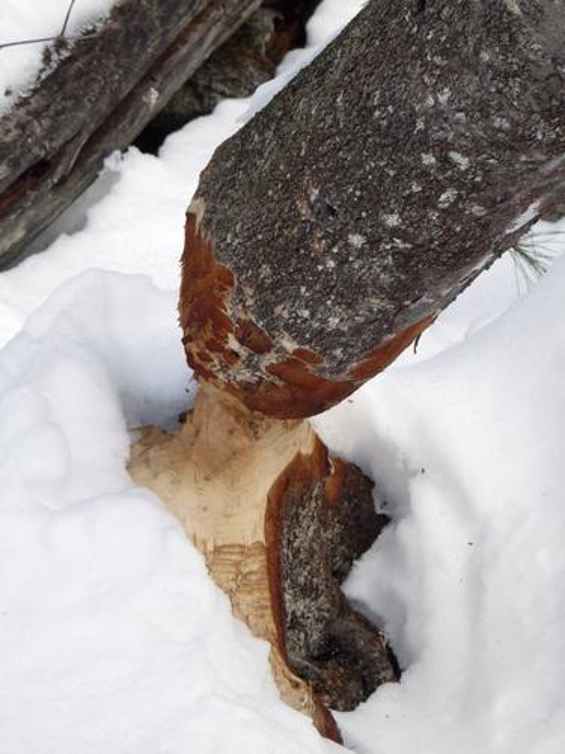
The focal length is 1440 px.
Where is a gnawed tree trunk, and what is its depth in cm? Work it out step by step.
Position in the image: (277, 542)
Endpoints: (199, 391), (362, 698)
Size in pixels = sqrt((362 - 199)^2 + (698 - 391)^2) = 348 px
Actual size: about 31.0 cm
Distance = focal length * actual size / size in pixels = 1440 * 31.0 / 348 = 128.3 cm
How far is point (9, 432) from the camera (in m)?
1.215
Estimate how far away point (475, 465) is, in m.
1.350
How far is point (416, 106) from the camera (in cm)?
95.5
